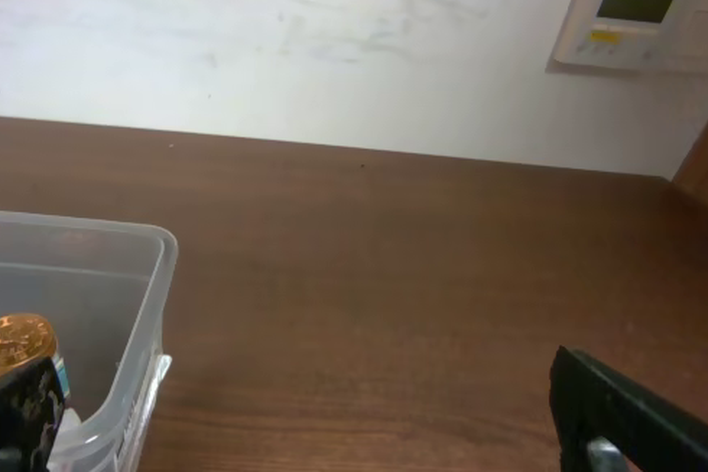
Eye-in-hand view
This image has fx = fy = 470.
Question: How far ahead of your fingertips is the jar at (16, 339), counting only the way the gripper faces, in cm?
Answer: 11.6 centimeters.

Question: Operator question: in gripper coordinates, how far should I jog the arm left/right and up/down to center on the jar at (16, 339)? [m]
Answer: 0.138 meters to the left, 0.088 meters down.

